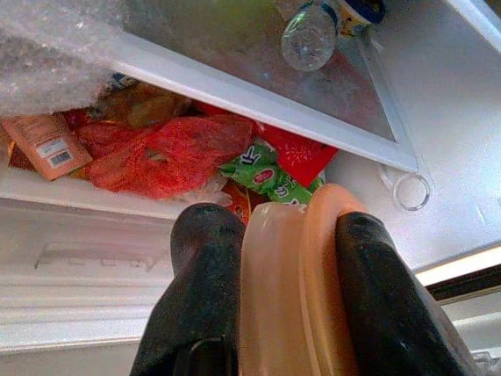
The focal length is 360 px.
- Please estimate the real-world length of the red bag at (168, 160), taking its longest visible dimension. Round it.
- 6 in
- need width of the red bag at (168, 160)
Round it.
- 3 in
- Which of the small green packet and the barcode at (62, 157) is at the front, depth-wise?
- The barcode
